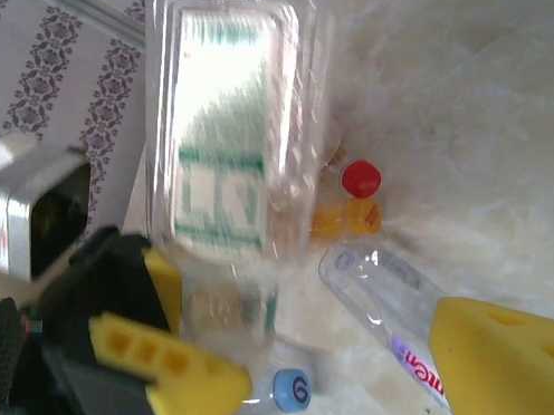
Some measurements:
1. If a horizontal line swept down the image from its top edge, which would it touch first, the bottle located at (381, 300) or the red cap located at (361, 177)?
The red cap.
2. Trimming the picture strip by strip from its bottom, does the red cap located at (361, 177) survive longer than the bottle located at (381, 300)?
Yes.
